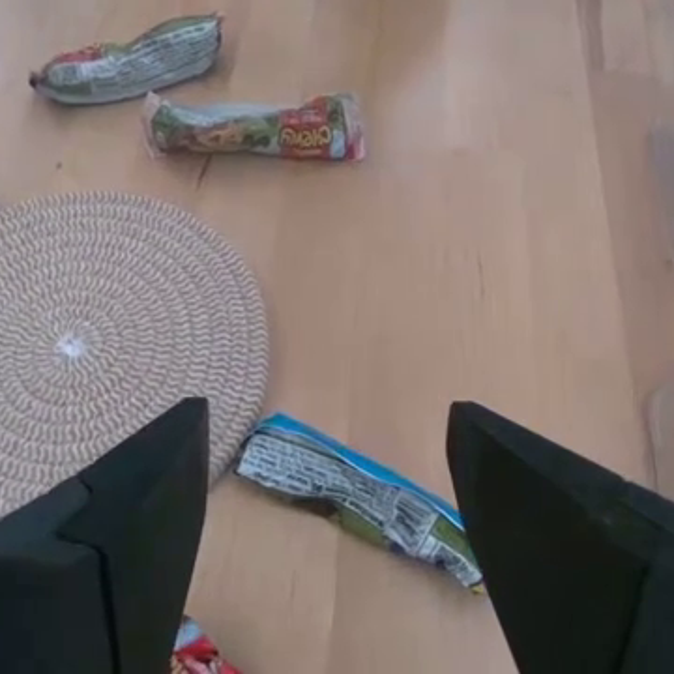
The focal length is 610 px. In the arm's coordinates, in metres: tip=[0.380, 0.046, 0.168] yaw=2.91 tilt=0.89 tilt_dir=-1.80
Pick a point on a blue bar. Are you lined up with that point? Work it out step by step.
Blue bar: pixel (358, 491)
Spot straight below the gripper: (300, 588)
Gap right in the picture ≈ 0.025 m
Gap up in the picture ≈ 0.035 m
Picture right, in the arm's axes = (cos(yaw), sin(yaw)) = (cos(2.91), sin(2.91)) = (-0.973, 0.230)
Picture up, in the arm's axes = (-sin(yaw), cos(yaw)) = (-0.230, -0.973)
Move = gap right · picture right + gap up · picture up = 0.025 · (-0.973, 0.230) + 0.035 · (-0.230, -0.973) = (-0.032, -0.028) m
Target = tip + move = (0.380, 0.046) + (-0.032, -0.028) = (0.348, 0.018) m
Distance to move = √((-0.032)² + (-0.028)²) = 0.043 m
Lined up (within 0.02 m)? 0.043 ≥ 0.02, so no
